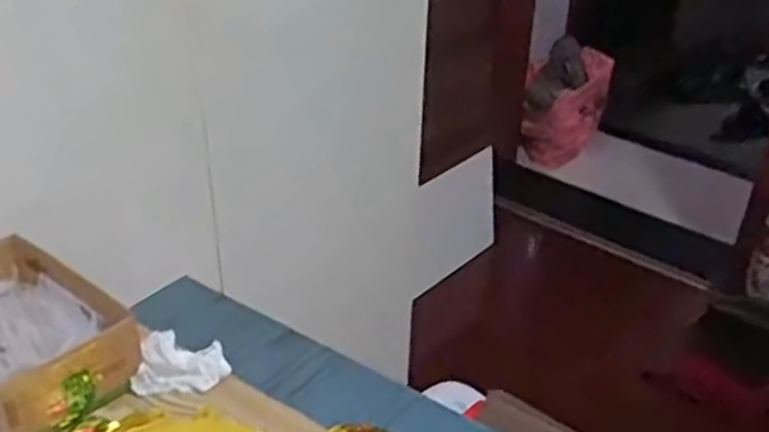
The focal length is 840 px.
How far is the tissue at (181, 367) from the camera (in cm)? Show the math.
Endpoints: (131, 378), (231, 371)
True size: about 8.3 cm
Apparent size = sqrt((231 - 131)^2 + (378 - 371)^2) = 100 px
Distance from the camera = focal length * true size / apparent size = 840 * 8.3 / 100 = 69.7 cm
